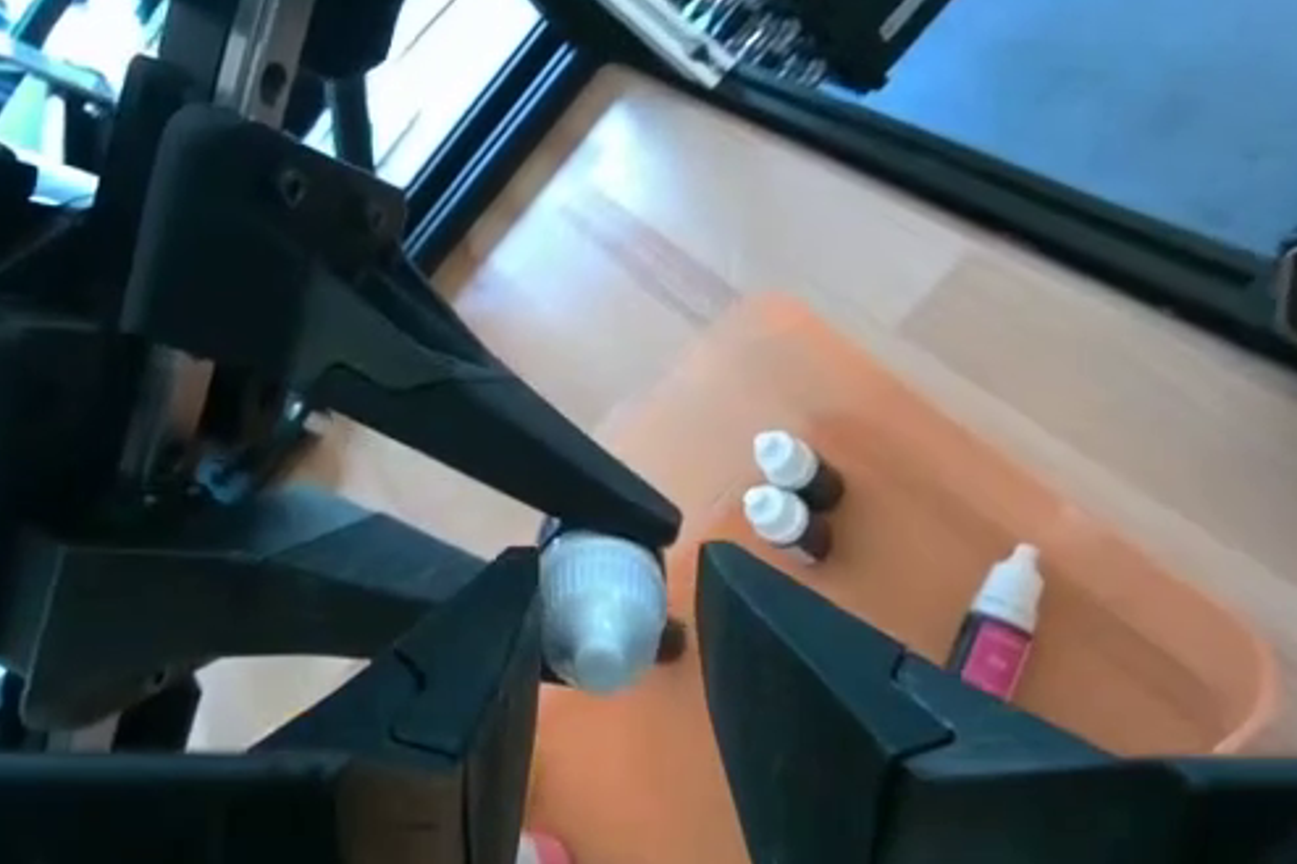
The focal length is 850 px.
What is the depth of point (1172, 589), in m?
0.239
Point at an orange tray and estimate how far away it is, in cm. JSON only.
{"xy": [1119, 644], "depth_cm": 24.1}
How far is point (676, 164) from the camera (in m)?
0.458
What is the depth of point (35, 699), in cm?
11.9
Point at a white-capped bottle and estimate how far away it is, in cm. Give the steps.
Location: (599, 602)
Opposite edges: (602, 534), (602, 691)
Span in pixels = 691 - 534 = 157 px
Actual span ≈ 2.1 cm
Distance = focal length × actual span / span in pixels = 850 × 2.1 / 157 = 11.4 cm
